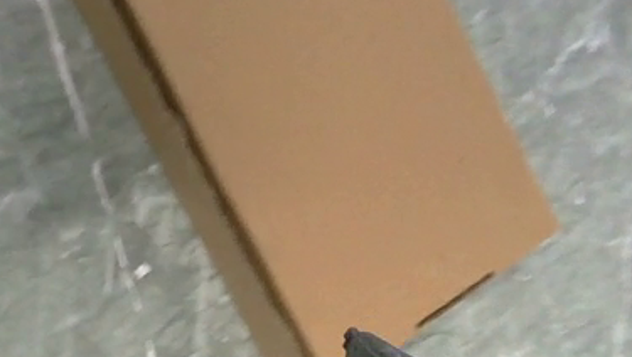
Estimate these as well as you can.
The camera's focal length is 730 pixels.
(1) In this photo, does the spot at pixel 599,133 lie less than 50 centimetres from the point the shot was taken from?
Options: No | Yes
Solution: No
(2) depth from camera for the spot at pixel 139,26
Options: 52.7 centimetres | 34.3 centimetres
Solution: 34.3 centimetres
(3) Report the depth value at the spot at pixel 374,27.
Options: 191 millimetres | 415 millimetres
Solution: 415 millimetres
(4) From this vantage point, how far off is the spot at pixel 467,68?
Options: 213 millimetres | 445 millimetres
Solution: 445 millimetres
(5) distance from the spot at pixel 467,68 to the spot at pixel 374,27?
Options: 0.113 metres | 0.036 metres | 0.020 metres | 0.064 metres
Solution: 0.064 metres
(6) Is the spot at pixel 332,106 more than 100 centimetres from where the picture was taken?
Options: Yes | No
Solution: No
